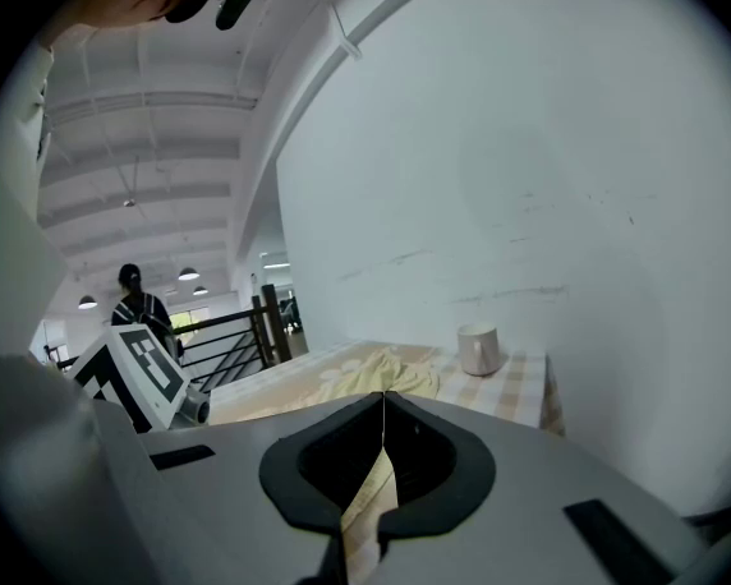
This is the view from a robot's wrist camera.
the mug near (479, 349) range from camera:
31cm.
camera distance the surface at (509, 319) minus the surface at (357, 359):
-23cm.
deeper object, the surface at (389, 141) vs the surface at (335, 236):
The surface at (335, 236).
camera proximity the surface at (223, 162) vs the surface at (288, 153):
The surface at (288, 153).
